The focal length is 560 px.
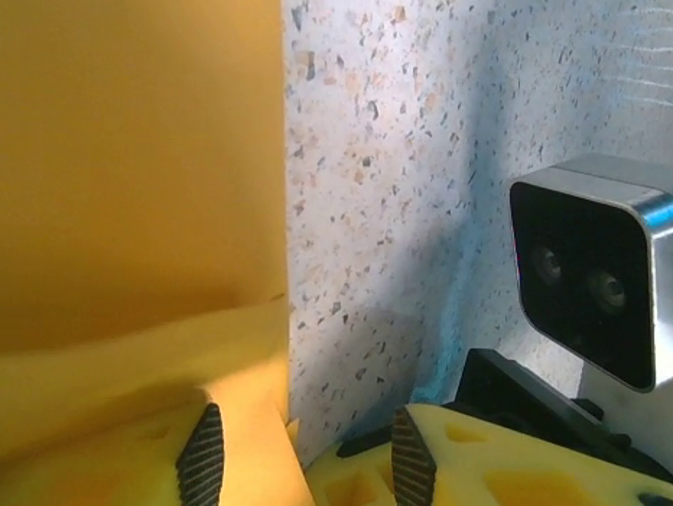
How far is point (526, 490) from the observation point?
73 millimetres

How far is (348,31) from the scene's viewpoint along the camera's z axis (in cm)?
9.9

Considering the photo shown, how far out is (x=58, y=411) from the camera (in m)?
0.07

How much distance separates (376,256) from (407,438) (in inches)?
2.04

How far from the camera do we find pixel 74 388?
7.3 centimetres

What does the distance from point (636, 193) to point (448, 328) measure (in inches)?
3.17

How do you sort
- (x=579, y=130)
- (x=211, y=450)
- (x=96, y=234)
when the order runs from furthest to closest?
(x=579, y=130), (x=211, y=450), (x=96, y=234)

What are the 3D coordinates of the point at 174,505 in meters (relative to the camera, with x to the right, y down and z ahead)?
(-0.020, 0.031, 0.068)

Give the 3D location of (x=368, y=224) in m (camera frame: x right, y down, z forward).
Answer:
(0.007, -0.006, 0.124)

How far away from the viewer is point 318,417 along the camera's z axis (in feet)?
0.43

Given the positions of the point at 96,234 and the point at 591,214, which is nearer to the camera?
the point at 96,234

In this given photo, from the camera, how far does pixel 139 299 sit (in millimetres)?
76

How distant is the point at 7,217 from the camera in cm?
5.9

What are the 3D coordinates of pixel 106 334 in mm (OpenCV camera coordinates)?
(-31, 11, 74)

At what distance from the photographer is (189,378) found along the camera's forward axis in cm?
8.8

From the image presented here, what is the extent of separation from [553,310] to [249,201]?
0.285ft

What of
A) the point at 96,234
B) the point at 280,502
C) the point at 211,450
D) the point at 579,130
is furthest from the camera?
the point at 579,130

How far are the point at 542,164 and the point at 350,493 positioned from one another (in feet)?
0.45

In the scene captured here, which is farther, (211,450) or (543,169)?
(543,169)

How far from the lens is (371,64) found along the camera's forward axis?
10.7 cm

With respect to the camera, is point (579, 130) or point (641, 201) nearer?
point (641, 201)

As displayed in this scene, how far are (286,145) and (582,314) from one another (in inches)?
3.11

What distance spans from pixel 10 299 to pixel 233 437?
5.0cm
